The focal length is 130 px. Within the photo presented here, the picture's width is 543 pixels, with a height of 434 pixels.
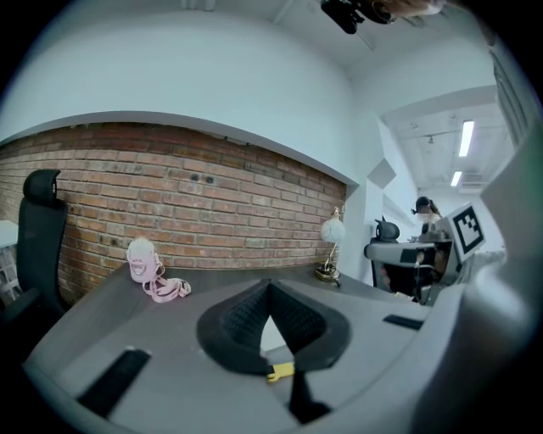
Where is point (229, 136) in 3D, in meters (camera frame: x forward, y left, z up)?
(0.548, 0.203, 0.390)

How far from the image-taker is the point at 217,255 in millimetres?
602

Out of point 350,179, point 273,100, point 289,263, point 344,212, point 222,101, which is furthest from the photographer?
point 344,212

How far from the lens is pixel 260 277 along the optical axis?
1.968 ft

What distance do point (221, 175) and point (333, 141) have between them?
0.770 metres

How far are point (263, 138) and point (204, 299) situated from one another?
2.314 ft

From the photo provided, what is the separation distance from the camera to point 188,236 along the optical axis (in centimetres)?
53.8

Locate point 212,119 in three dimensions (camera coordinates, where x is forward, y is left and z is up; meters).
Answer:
(0.432, 0.245, 0.405)

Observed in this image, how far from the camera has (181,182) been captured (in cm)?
51.4

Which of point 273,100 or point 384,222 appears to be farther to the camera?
point 384,222

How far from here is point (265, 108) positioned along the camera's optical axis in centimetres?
53.0

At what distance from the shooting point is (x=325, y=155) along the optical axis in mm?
723

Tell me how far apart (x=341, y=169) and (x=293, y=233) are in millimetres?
566

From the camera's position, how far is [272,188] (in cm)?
72.6

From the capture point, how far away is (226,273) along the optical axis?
580 millimetres

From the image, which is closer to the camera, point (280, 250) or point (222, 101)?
point (222, 101)

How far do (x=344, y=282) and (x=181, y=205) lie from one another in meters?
0.930
